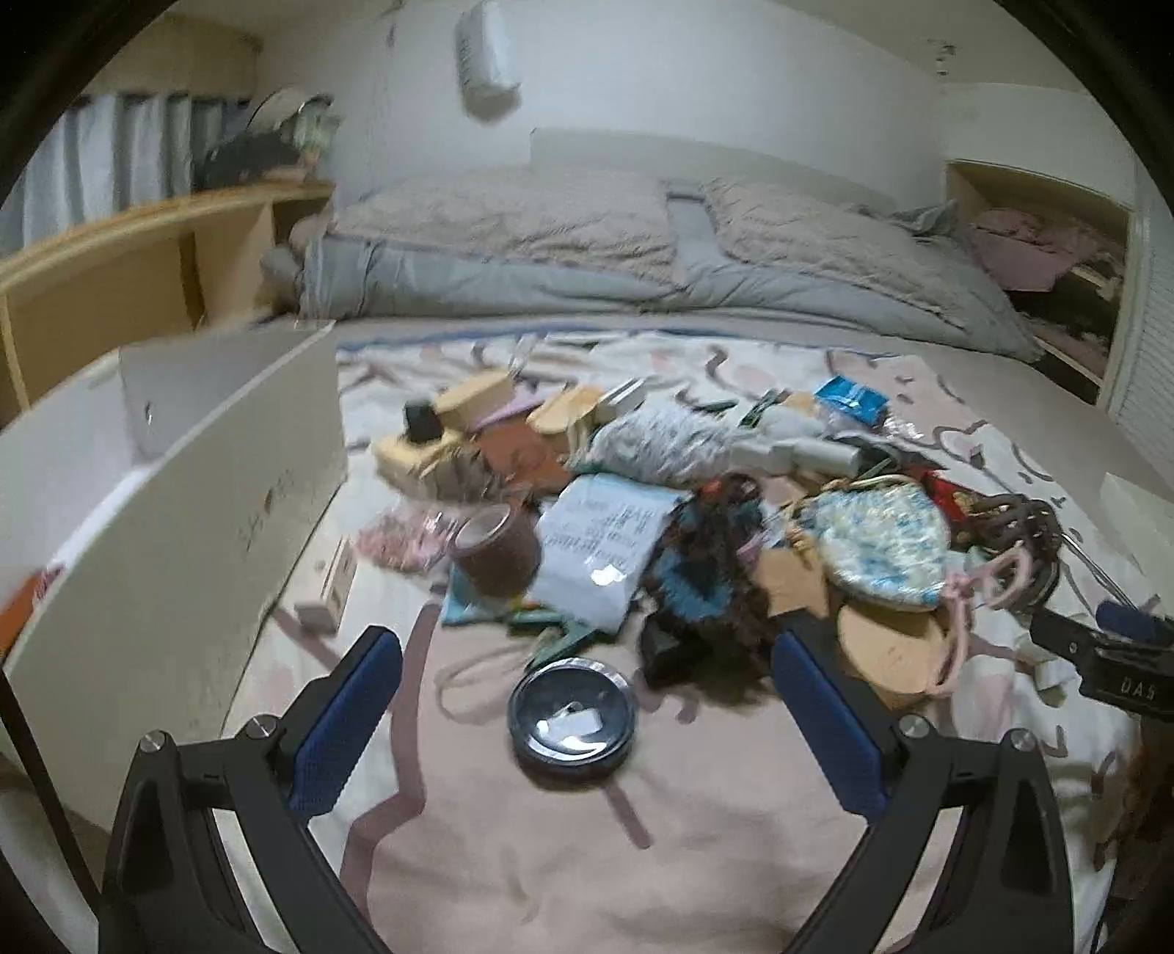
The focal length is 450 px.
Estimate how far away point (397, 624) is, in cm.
19.7
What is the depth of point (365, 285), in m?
0.65
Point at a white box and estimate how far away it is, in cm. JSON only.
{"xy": [218, 452], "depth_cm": 14.2}
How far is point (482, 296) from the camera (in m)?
0.69
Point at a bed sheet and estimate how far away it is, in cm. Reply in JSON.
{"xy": [719, 836], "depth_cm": 12.0}
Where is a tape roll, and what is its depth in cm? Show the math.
Pixel: (495, 548)
Edges: (467, 577), (534, 526)
Span in pixels = √((534 - 467)² + (577 - 526)²) = 84 px
Real span ≈ 3.8 cm
Depth = focal length · real span / span in pixels = 450 · 3.8 / 84 = 20.4 cm
